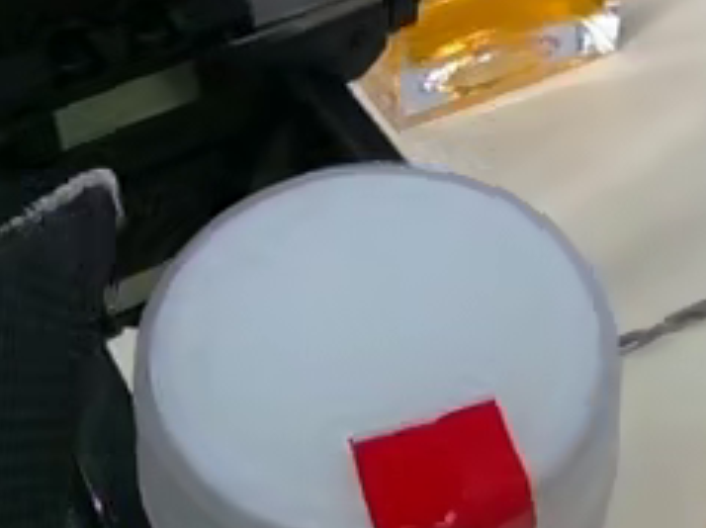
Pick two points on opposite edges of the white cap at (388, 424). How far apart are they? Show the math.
Physical span ~ 3.4 cm
Opposite edges: (137, 424), (615, 424)
Span in the image = 615 - 137 = 478 px
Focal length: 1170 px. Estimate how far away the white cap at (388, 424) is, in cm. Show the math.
Depth = focal length * physical span / span in the image = 1170 * 3.4 / 478 = 8.3 cm
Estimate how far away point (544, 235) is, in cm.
9.4
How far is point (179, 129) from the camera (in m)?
0.155
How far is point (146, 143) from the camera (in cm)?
15.3
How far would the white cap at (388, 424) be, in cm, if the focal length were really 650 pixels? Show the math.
Depth = focal length * physical span / span in the image = 650 * 3.4 / 478 = 4.6 cm
